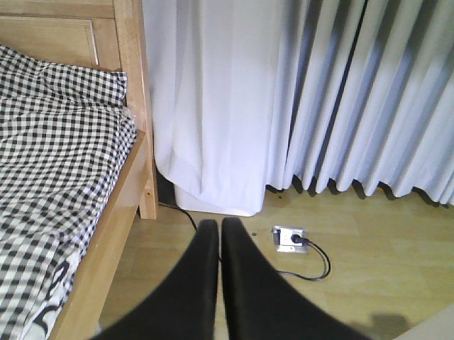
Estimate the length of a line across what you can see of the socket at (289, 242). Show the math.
Physical span ≈ 9.2 cm
Opposite edges: (289, 227), (289, 251)
Span in pixels = 251 - 227 = 24 px
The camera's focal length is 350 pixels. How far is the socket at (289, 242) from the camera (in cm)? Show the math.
Distance = focal length * physical span / span in pixels = 350 * 9.2 / 24 = 134.2 cm
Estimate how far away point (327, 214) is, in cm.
147.2
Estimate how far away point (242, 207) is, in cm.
136.8
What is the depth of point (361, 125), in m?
1.345
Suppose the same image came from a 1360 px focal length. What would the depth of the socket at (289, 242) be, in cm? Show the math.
Distance = focal length * physical span / span in pixels = 1360 * 9.2 / 24 = 521.3 cm
